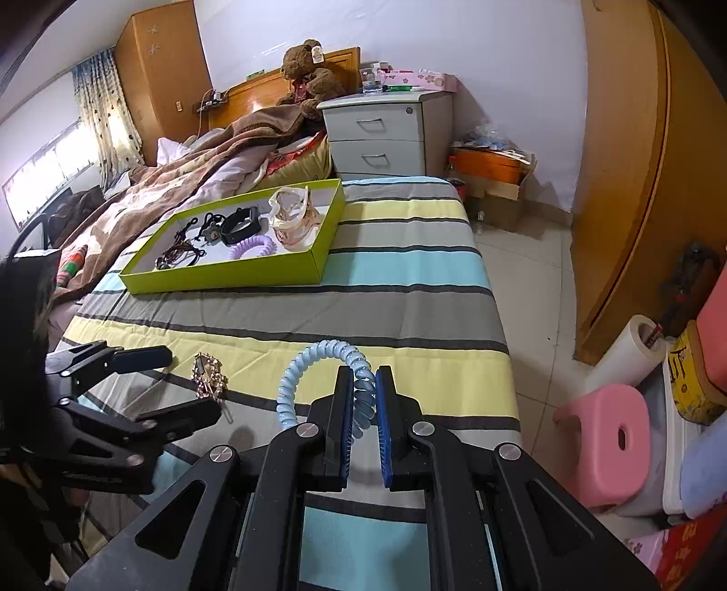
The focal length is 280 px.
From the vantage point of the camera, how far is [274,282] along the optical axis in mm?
234

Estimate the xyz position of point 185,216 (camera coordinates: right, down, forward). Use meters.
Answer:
(-0.273, -0.138, 0.356)

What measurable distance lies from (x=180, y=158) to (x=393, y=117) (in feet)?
4.02

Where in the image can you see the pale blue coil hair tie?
(318,364)

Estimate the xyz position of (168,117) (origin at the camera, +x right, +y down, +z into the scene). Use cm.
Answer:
(-147.4, -143.5, 138.5)

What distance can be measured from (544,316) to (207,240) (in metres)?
0.92

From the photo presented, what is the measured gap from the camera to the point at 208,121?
167.0cm

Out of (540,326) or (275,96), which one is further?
(275,96)

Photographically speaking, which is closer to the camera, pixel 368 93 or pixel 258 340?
pixel 258 340

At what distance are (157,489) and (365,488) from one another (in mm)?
141

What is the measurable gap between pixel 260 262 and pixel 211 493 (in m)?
0.19

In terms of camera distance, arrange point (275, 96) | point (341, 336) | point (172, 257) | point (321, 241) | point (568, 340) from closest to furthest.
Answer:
point (341, 336) → point (321, 241) → point (172, 257) → point (568, 340) → point (275, 96)

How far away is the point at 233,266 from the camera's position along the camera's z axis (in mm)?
221

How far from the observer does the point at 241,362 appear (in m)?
0.19

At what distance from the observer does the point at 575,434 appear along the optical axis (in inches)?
19.43

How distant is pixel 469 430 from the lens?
0.430 ft

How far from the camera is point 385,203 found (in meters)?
0.31

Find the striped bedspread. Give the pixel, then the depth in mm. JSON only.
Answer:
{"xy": [409, 282], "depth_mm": 216}

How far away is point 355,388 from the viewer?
0.12 metres
